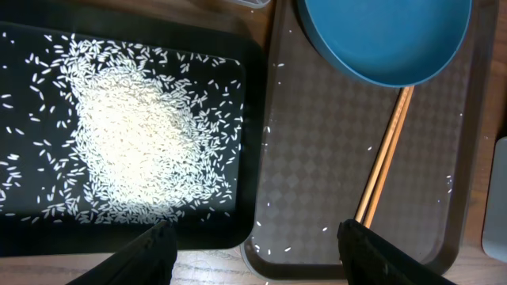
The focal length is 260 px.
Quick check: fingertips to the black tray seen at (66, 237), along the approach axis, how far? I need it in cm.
8.4 cm.

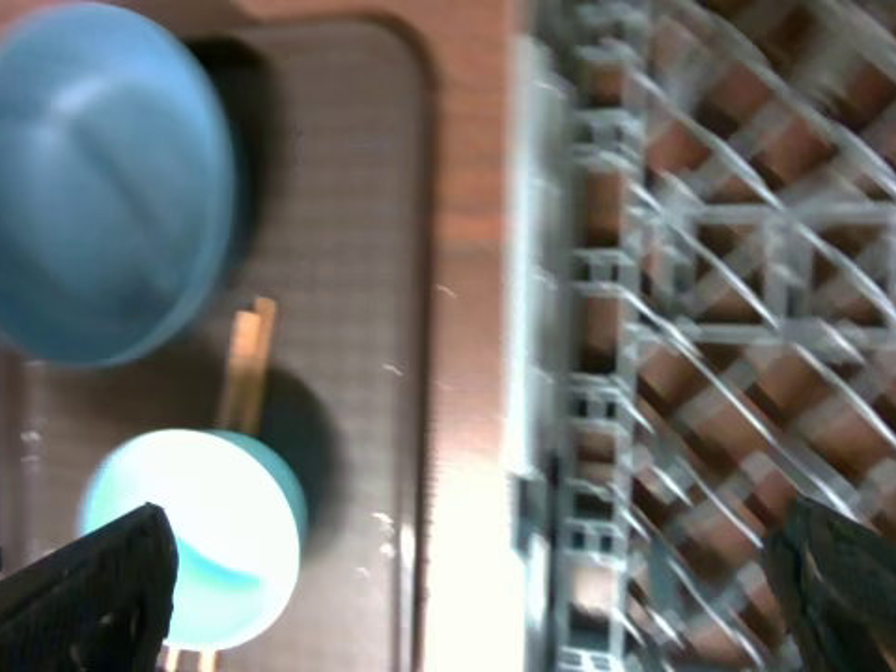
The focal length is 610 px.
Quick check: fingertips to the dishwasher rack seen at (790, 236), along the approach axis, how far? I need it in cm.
19.7 cm.

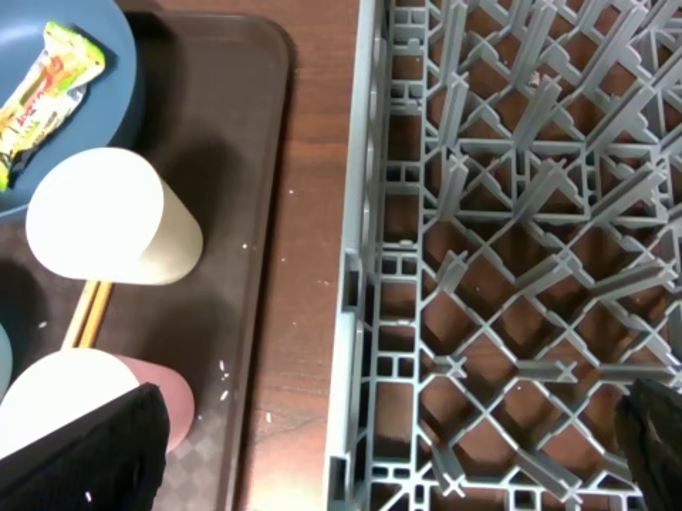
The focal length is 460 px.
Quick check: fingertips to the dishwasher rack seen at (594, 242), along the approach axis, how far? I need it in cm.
22.7 cm.

